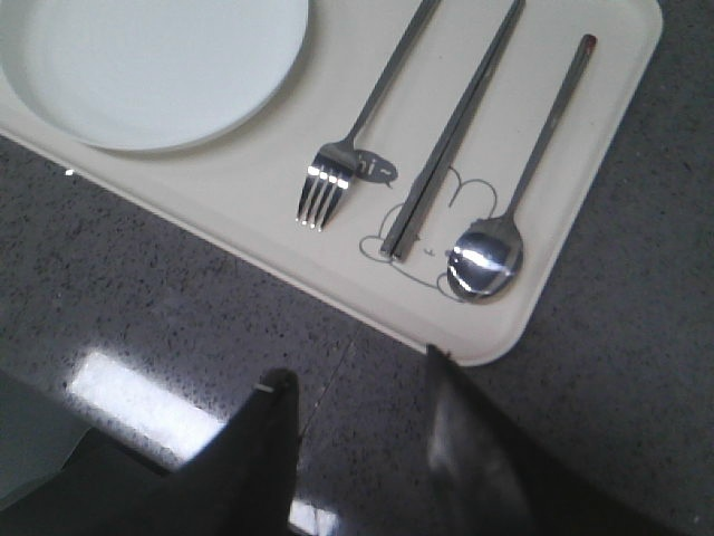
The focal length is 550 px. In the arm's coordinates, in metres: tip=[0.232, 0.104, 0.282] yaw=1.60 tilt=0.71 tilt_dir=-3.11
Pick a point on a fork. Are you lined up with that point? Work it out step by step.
Fork: at (336, 162)
Where the gripper would land, going straight down: (368, 435)
Offset right in the image ≈ -0.014 m
Offset up in the image ≈ 0.143 m
Image right, in the arm's axes = (cos(yaw), sin(yaw)) = (cos(1.60), sin(1.60)) = (-0.029, 1.000)
Image up, in the arm's axes = (-sin(yaw), cos(yaw)) = (-1.000, -0.029)
Move = offset right × image right + offset up × image up = -0.014 × (-0.029, 1.000) + 0.143 × (-1.000, -0.029) = (-0.143, -0.018) m
Target = tip + move = (0.232, 0.104) + (-0.143, -0.018) = (0.089, 0.086) m
Length of the move = √((-0.143)² + (-0.018)²) = 0.144 m
Lined up (within 0.02 m)? 0.144 ≥ 0.02, so no
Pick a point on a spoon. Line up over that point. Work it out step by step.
Spoon: at (486, 256)
Where the gripper would land, going straight down: (368, 435)
Offset right in the image ≈ 0.067 m
Offset up in the image ≈ 0.090 m
Image right, in the arm's axes = (cos(yaw), sin(yaw)) = (cos(1.60), sin(1.60)) = (-0.029, 1.000)
Image up, in the arm's axes = (-sin(yaw), cos(yaw)) = (-1.000, -0.029)
Move = offset right × image right + offset up × image up = 0.067 × (-0.029, 1.000) + 0.090 × (-1.000, -0.029) = (-0.092, 0.064) m
Target = tip + move = (0.232, 0.104) + (-0.092, 0.064) = (0.140, 0.168) m
Length of the move = √((-0.092)² + 0.064²) = 0.112 m
Lined up before the move (within 0.02 m)? 0.112 ≥ 0.02, so no
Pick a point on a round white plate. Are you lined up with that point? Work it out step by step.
Round white plate: at (129, 75)
Where the gripper would land, going straight down: (368, 435)
Offset right in the image ≈ -0.138 m
Offset up in the image ≈ 0.209 m
Image right, in the arm's axes = (cos(yaw), sin(yaw)) = (cos(1.60), sin(1.60)) = (-0.029, 1.000)
Image up, in the arm's axes = (-sin(yaw), cos(yaw)) = (-1.000, -0.029)
Move = offset right × image right + offset up × image up = -0.138 × (-0.029, 1.000) + 0.209 × (-1.000, -0.029) = (-0.205, -0.144) m
Target = tip + move = (0.232, 0.104) + (-0.205, -0.144) = (0.027, -0.040) m
Length of the move = √((-0.205)² + (-0.144)²) = 0.251 m
Lined up (within 0.02 m)? 0.251 ≥ 0.02, so no
